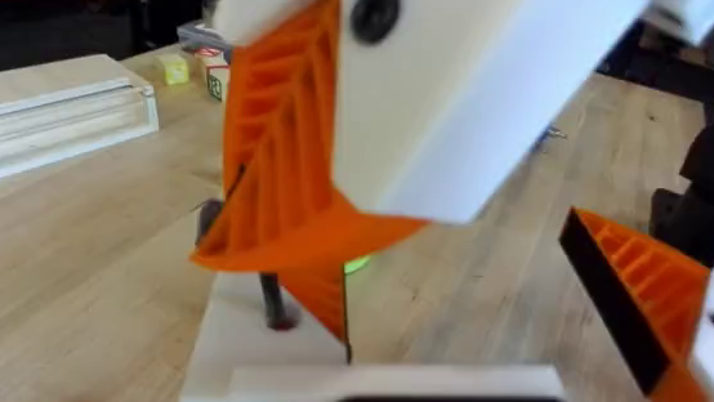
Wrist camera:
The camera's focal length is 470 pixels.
distance camera the point at 71,152
In centimetres, please.
Answer: 46.2 cm
Camera distance of the point at 655,152, in centimetres?
Answer: 64.1 cm
What's the distance between the point at 300,376 and the point at 655,152, in centimetres?
Answer: 69.9 cm
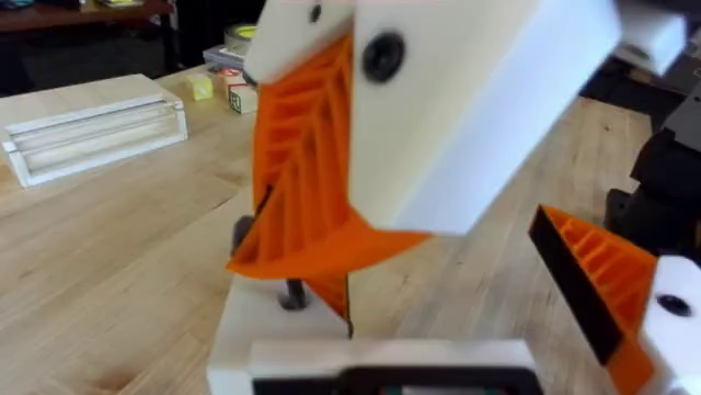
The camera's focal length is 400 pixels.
distance camera the point at 62,15
In centimetres, please.
Answer: 119.8 cm
Camera distance of the point at 433,327, in centimetres?
Answer: 33.7 cm
What's the distance between the point at 443,277 and the point at 491,119, in centimetres?
Answer: 32.8 cm
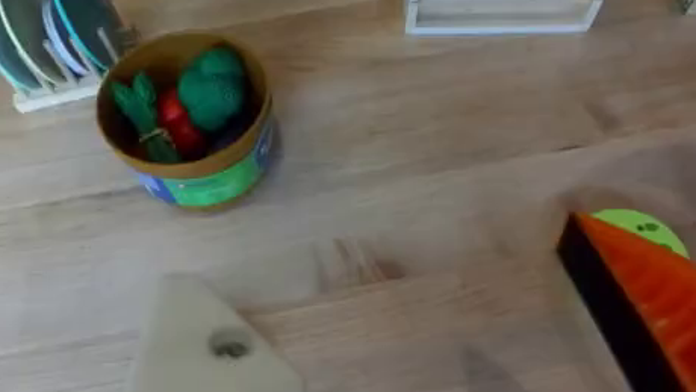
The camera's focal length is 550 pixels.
distance camera the point at 23,170
In centimetres, please.
Answer: 51.0 cm
Camera distance of the point at 161,159, in centimetres?
Answer: 43.8 cm
What's the distance between the point at 115,295 and the point at 23,170, in centimetres?
Answer: 17.2 cm
